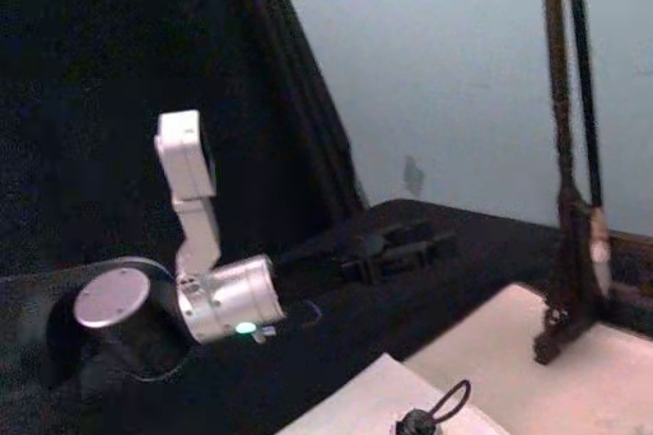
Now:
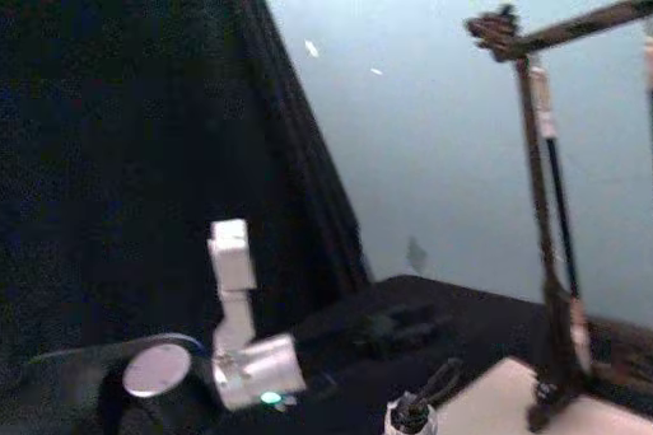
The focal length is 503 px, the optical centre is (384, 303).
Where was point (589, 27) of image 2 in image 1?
out of view
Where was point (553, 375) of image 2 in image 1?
[565, 300]
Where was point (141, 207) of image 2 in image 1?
[107, 122]
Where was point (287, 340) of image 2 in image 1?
[261, 262]
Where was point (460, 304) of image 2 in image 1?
[460, 227]
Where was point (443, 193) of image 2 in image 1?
[443, 102]
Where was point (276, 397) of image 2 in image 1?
[252, 327]
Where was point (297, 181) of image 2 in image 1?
[281, 94]
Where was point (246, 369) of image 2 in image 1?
[214, 295]
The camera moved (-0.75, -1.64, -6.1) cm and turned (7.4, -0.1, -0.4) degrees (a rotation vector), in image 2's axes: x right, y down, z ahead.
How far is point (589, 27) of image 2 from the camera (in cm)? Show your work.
In image 1: out of view, so can't triangulate
Depth ≈ 32.4 cm
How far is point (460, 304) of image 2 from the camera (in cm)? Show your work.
In image 1: (460, 227)
Lens distortion: small
With the camera's turn undone = (460, 227) rotated by (-7.4, 0.1, 0.4) degrees = (460, 293)
Disparity in y = 293 − 304 = -11 px
Pixels from centre = 293 − 303 = -10 px
Depth = (focal length × move down − pixels from centre × move ahead) / disparity = (503 × (-1.64) − (-10) × (-6.1)) / (-11) = (-824.92 − 61) / (-11) = -885.92 / (-11) = 80.5 cm
